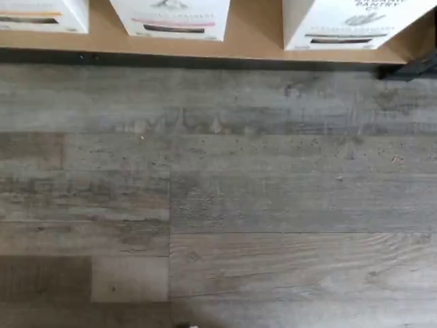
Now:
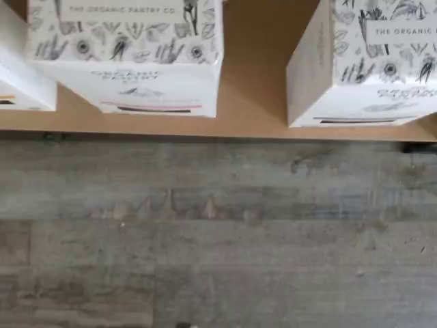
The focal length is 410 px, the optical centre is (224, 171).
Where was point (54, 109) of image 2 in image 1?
[87, 31]
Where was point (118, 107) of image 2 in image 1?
[144, 26]
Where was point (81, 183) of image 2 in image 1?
[106, 102]
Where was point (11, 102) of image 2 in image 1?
[55, 21]
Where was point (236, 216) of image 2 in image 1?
[238, 131]
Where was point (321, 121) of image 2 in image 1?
[311, 41]
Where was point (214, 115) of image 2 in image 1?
[222, 39]
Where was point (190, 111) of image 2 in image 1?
[204, 30]
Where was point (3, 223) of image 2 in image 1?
[39, 134]
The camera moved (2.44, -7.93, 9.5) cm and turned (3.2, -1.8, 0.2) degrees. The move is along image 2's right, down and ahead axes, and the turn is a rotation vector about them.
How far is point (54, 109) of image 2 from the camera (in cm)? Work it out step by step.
Match in image 1: (87, 31)
Lens distortion: small
Corrected for the turn = (87, 31) rotated by (-3.2, 1.8, -0.2) degrees = (103, 58)
Disparity in y = 58 - 109 = -51 px
Pixels from centre = 58 - 171 = -113 px
Depth = (focal length × move down - pixels from centre × move ahead) / disparity = (410 × (-7.93) - (-113) × 9.5) / (-51) = (-3251.3 - (-1073.5)) / (-51) = -2177.8 / (-51) = 42.7 cm
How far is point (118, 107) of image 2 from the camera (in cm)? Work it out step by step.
Match in image 1: (144, 26)
Lens distortion: small
Corrected for the turn = (144, 26) rotated by (-3.2, 1.8, -0.2) degrees = (158, 52)
Disparity in y = 52 - 107 = -55 px
Pixels from centre = 52 - 171 = -119 px
Depth = (focal length × move down - pixels from centre × move ahead) / disparity = (410 × (-7.93) - (-119) × 9.5) / (-55) = (-3251.3 - (-1130.5)) / (-55) = -2120.8 / (-55) = 38.6 cm
